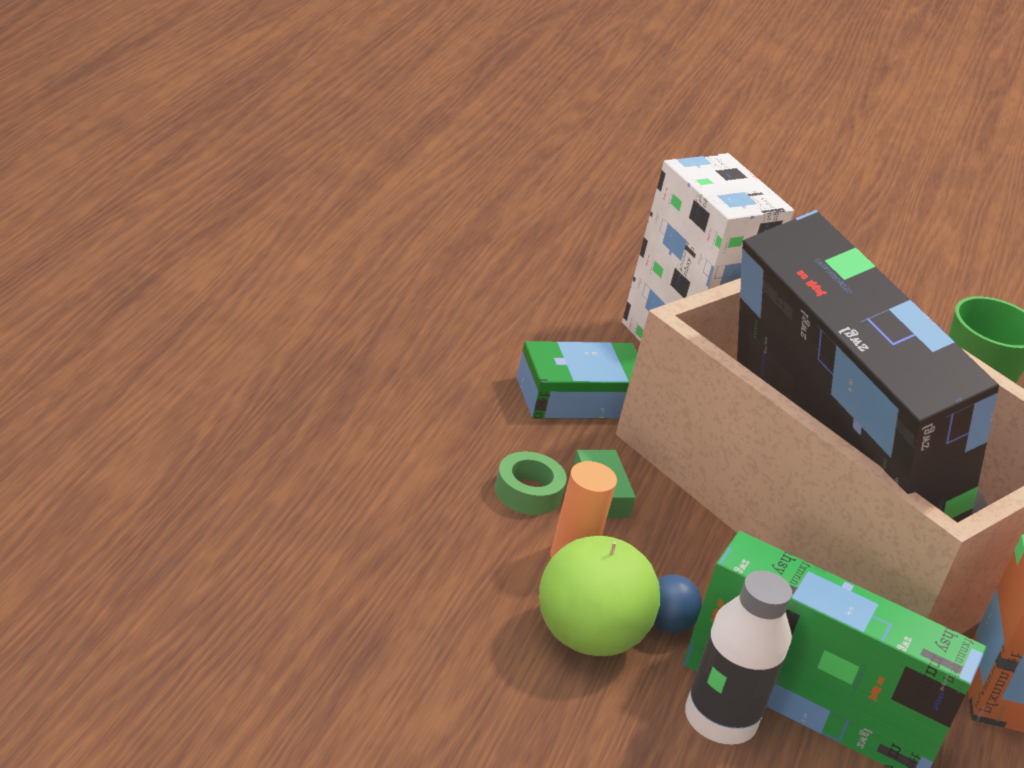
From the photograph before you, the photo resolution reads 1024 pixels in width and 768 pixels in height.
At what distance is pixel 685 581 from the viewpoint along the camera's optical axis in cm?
113.2

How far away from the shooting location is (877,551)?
45.17 inches

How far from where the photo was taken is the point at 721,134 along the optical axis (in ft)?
5.92

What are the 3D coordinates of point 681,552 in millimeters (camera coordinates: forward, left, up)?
(1218, -125, -124)

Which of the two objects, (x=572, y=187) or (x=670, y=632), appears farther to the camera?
(x=572, y=187)

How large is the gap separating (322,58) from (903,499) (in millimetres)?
920

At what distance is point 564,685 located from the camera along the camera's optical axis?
1.09 metres

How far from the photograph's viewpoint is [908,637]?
3.418 feet

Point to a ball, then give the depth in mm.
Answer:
[677,604], 1121 mm

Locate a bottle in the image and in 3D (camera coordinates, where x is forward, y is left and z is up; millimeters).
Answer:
[741, 661], at (1028, -143, -173)

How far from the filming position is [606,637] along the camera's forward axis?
107.4 cm

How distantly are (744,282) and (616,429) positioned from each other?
0.17 meters

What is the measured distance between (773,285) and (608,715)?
13.09 inches

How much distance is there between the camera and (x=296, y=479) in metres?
1.21

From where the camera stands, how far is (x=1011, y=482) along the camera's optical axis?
1.27 meters

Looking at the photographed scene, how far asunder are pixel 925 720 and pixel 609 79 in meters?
1.01

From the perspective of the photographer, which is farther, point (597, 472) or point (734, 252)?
point (734, 252)

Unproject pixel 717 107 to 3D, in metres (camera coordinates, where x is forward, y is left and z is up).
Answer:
(1.861, -0.232, 0.312)
